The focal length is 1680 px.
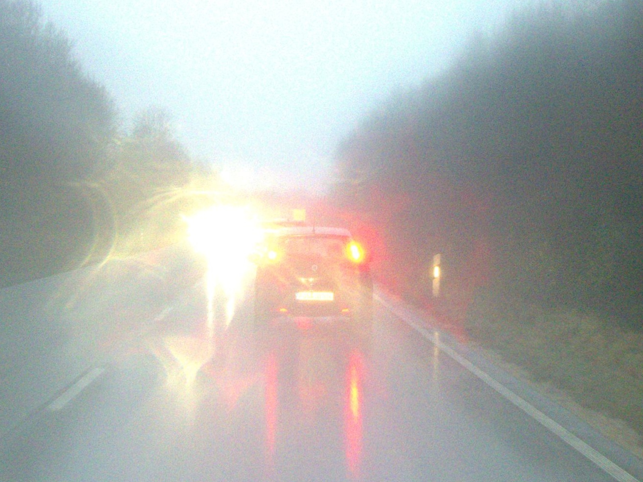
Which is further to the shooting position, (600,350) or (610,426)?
(600,350)

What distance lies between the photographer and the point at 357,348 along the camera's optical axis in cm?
2248

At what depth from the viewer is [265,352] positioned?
73.4 feet

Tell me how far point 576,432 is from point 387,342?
9.74 metres

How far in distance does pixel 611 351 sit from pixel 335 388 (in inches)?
191

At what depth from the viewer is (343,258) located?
2242 centimetres

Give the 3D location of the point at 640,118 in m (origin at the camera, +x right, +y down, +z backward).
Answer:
(5.64, -2.15, -29.72)

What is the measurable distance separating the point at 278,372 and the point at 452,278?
9.47 m

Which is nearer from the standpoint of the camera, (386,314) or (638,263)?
(386,314)

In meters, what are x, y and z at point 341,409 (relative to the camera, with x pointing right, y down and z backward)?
(0.27, 2.23, -22.32)

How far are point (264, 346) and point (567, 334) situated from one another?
412 cm

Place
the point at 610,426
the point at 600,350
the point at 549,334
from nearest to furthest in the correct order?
the point at 610,426 → the point at 600,350 → the point at 549,334

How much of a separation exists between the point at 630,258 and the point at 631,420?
18.5 m

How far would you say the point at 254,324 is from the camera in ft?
73.8

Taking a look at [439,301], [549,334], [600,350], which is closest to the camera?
[600,350]

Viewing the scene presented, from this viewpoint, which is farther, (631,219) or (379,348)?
(631,219)

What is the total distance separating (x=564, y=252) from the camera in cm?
3790

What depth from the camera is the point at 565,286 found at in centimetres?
3815

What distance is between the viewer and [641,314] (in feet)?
101

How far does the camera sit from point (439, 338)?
103ft

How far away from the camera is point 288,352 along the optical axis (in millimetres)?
22445

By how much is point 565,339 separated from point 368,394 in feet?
10.1

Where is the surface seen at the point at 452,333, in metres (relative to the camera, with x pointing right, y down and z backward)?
(2.44, 1.72, -31.32)
